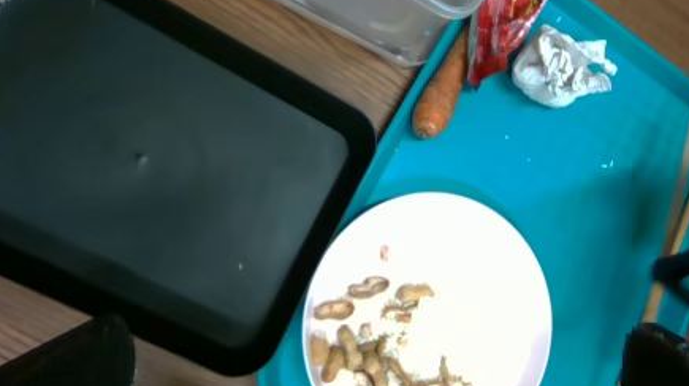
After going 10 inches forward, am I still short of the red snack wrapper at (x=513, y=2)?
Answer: yes
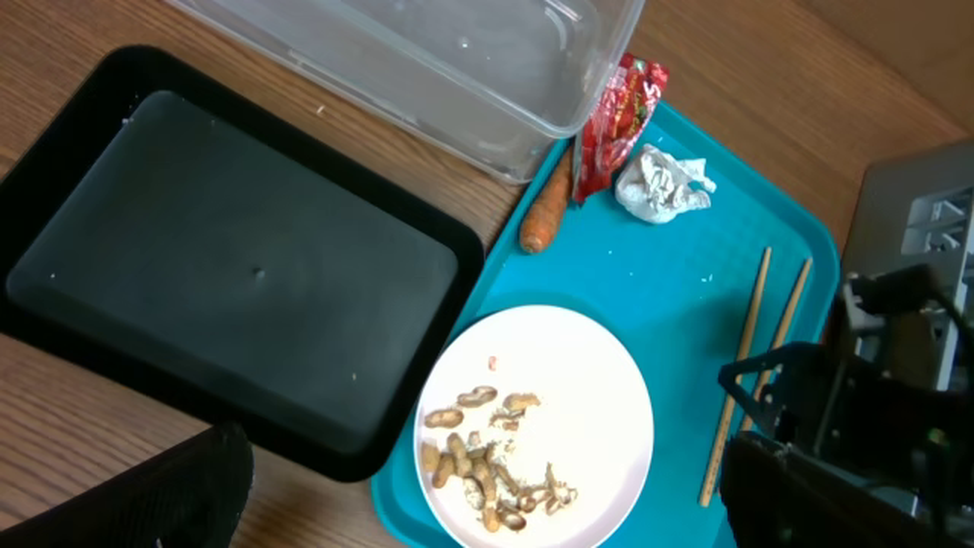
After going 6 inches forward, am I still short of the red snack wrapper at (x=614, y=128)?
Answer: yes
